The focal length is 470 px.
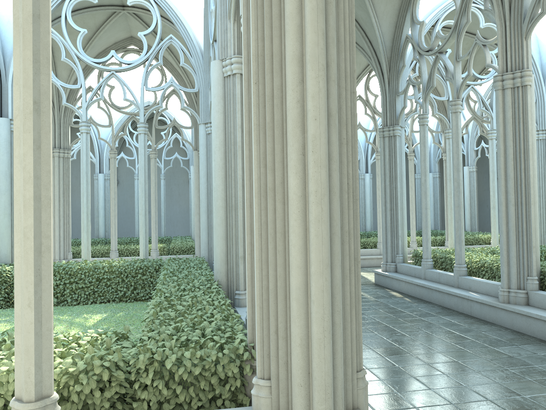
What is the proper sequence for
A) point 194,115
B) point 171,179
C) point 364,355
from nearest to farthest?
1. point 364,355
2. point 194,115
3. point 171,179

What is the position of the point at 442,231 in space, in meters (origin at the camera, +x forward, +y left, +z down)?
(23.96, -8.58, 1.34)

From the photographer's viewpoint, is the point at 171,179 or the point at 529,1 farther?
the point at 171,179

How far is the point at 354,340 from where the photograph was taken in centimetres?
303

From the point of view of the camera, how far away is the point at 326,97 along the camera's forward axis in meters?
2.83

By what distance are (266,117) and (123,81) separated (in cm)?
898

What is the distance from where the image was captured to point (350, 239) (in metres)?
3.05

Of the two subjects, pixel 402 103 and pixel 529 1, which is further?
pixel 402 103

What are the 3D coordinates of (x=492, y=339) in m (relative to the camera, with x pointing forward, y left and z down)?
(6.80, -3.16, 1.93)

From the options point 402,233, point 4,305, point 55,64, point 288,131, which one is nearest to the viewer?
point 288,131

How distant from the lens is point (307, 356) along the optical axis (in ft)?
9.29

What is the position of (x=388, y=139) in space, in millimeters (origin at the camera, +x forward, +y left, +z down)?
(12136, -2976, -1690)

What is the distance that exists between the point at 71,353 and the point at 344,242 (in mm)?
2116

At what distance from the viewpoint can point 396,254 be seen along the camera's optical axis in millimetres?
11973

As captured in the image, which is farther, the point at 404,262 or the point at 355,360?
the point at 404,262

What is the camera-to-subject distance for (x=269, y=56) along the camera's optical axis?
117 inches

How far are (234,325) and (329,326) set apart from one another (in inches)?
59.3

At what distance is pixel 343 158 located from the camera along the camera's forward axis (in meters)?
3.02

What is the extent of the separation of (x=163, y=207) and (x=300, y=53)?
71.3ft

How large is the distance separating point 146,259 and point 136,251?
5271 mm

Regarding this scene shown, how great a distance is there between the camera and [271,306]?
2936 mm

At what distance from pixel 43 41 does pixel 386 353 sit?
5319 millimetres

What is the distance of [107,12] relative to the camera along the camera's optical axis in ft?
44.2
